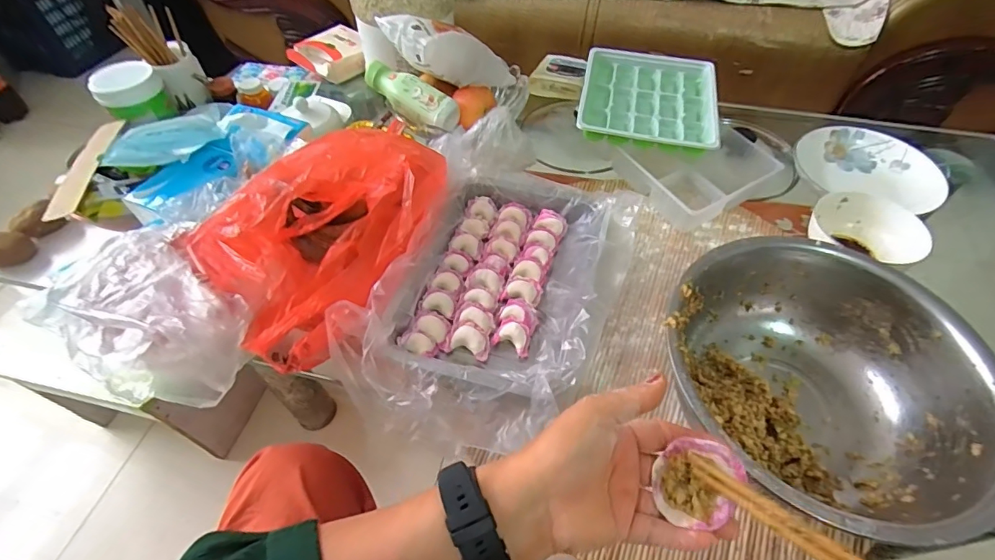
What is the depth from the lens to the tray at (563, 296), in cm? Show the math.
Edges: (549, 180), (458, 390)
Real size across the view ≈ 27.9 cm
Apparent size = √((549 - 458)² + (390 - 180)²) = 229 px
Focal length ≈ 470 px
Distance = focal length · real size / apparent size = 470 · 27.9 / 229 = 57.3 cm
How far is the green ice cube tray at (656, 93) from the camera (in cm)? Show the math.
Edges: (581, 92), (718, 110)
Real size across the view ≈ 20.9 cm
Apparent size = √((718 - 581)² + (110 - 92)²) = 138 px
Distance = focal length · real size / apparent size = 470 · 20.9 / 138 = 71.2 cm
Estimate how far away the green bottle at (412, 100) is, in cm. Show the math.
Edges: (365, 70), (457, 125)
Real size across the view ≈ 16.2 cm
Apparent size = √((457 - 365)² + (125 - 70)²) = 107 px
Distance = focal length · real size / apparent size = 470 · 16.2 / 107 = 71.2 cm
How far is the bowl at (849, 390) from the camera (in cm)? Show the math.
Edges: (676, 386), (994, 386)
Real size across the view ≈ 31.0 cm
Apparent size = 994 - 676 = 318 px
Distance = focal length · real size / apparent size = 470 · 31.0 / 318 = 45.8 cm
